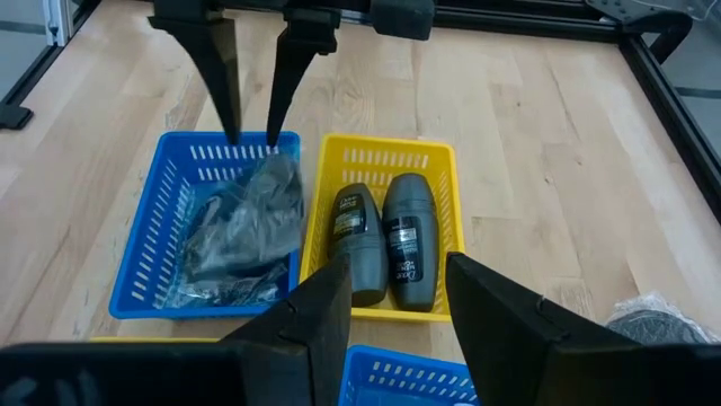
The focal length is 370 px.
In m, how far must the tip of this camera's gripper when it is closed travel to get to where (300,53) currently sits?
0.132

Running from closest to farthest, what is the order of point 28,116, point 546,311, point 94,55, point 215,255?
point 546,311 < point 215,255 < point 28,116 < point 94,55

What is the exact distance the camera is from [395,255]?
0.942 feet

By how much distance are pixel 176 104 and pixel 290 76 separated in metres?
0.259

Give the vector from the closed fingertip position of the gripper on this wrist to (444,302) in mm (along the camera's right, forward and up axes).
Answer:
(49, 160, -53)

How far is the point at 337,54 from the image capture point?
1.514 feet

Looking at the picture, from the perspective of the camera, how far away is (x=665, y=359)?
0.123 feet

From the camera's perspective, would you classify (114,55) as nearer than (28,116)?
No

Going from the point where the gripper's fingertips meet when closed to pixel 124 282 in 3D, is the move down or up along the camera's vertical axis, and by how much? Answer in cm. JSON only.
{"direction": "down", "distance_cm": 3.0}

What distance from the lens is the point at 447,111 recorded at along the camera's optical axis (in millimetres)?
421

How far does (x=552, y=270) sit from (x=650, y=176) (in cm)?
18.1

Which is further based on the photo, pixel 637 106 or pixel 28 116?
pixel 637 106

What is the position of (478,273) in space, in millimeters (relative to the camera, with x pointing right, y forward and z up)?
(28, 89, -16)

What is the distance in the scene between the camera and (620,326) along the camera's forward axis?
0.944 feet

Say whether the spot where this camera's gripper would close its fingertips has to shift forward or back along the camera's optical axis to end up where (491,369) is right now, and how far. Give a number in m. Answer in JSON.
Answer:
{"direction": "back", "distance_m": 0.032}

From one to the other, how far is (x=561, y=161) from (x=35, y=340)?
0.490 metres

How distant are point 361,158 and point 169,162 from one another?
0.159m

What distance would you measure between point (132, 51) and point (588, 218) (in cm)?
54.3

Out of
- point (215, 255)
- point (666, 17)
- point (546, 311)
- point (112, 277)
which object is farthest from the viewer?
point (666, 17)

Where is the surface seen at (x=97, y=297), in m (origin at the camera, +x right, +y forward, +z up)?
(-0.206, 0.280, -0.070)

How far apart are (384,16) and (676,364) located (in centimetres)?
17.6

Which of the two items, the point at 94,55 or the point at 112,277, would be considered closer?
the point at 112,277

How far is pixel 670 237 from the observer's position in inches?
13.72

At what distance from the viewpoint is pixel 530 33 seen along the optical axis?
513 millimetres

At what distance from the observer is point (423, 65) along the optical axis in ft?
1.513

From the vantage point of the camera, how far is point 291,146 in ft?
1.005

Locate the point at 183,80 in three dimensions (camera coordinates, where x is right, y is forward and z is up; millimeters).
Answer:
(-206, 416, 144)
